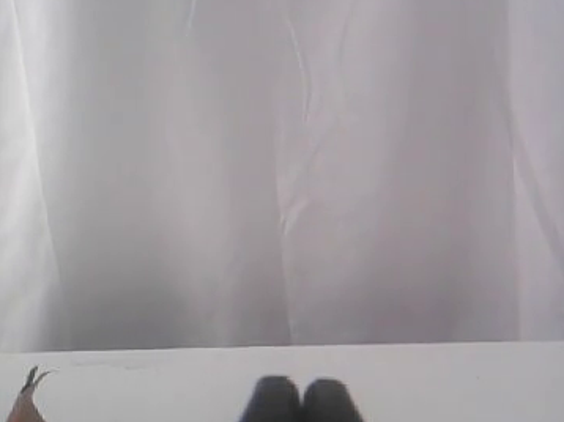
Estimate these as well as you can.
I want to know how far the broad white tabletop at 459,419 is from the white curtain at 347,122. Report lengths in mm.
306 mm.
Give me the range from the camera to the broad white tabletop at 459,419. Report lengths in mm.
621 mm.
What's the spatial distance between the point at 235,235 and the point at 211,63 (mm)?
177 mm.
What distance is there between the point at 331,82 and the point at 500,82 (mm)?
162 mm.
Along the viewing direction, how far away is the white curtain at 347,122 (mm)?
769 mm.
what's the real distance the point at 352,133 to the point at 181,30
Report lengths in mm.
192 mm.
